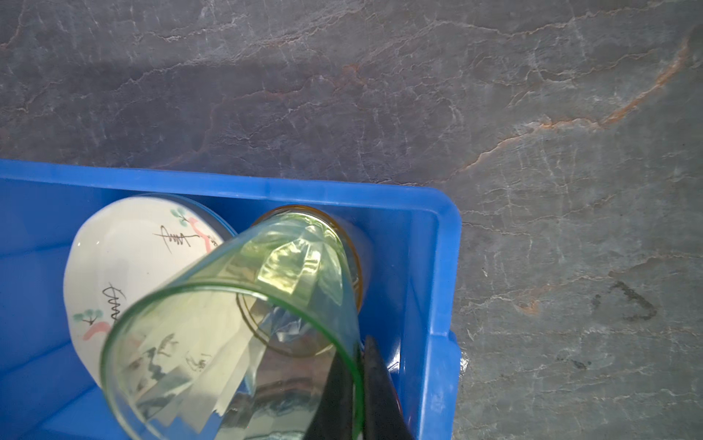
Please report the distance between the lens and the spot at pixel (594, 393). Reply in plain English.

About 22.4cm.

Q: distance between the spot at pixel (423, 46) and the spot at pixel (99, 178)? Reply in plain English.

~25.4cm

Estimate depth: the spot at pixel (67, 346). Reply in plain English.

About 25.1cm from the camera.

